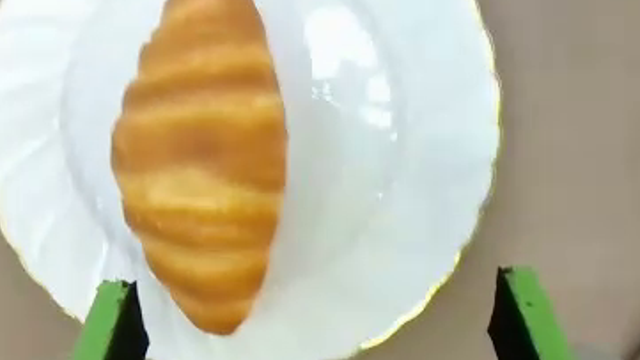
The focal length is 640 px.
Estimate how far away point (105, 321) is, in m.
0.117
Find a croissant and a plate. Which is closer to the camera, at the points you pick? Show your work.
Croissant: at (199, 144), depth ≈ 22.2 cm
Plate: at (426, 31), depth ≈ 25.4 cm
Comparison: 22.2 < 25.4
Answer: croissant
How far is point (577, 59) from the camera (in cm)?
25.8
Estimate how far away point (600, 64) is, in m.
0.257
